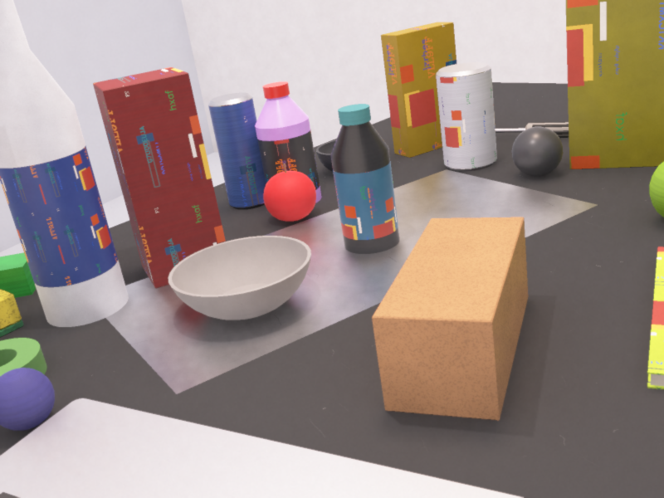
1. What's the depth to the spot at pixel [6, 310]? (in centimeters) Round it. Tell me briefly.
It's 66 centimeters away.
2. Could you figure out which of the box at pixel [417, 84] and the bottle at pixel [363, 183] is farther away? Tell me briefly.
The box, it's more distant.
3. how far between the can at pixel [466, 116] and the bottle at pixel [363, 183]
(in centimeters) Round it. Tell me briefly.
Around 25 centimeters, point to point.
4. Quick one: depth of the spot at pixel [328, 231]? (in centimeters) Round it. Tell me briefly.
Roughly 78 centimeters.
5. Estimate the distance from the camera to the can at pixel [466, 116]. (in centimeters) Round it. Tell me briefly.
Roughly 87 centimeters from the viewpoint.
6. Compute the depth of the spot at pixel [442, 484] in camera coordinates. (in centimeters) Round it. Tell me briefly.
It's roughly 38 centimeters from the lens.
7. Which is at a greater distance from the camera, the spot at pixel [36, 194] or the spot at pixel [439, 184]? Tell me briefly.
The spot at pixel [439, 184] is further.
